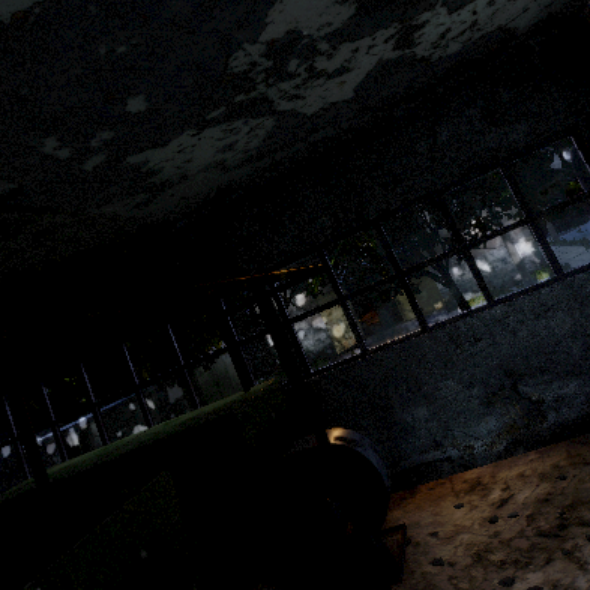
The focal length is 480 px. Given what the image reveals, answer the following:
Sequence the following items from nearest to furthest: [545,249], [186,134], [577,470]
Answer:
1. [186,134]
2. [577,470]
3. [545,249]

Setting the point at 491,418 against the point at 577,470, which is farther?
the point at 491,418

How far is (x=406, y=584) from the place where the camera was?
7.35m

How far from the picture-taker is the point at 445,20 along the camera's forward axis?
6.29m

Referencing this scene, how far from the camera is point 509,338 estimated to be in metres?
9.24

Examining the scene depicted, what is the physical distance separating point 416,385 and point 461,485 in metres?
1.84

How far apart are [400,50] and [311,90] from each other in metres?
1.43

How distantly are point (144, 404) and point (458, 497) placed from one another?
6954 millimetres

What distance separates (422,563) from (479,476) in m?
2.33

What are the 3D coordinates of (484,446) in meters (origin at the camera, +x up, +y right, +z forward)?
(-2.73, 3.52, 9.60)

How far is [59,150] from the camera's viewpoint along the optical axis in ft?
18.1

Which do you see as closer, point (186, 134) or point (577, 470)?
point (186, 134)

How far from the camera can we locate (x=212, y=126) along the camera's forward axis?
661 centimetres

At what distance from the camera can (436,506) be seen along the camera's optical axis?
899 centimetres

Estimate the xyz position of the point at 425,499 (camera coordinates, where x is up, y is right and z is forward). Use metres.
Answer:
(-3.59, 2.34, 9.40)

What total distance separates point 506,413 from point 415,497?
2.31 metres

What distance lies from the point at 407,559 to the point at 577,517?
2470 millimetres

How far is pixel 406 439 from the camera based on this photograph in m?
9.99

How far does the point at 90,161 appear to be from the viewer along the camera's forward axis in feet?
20.1

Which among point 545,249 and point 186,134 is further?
point 545,249

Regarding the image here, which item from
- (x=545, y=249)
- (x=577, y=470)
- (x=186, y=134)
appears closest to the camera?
(x=186, y=134)

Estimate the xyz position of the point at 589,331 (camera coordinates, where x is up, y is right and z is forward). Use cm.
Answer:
(-56, 524, 887)

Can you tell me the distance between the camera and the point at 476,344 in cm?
942
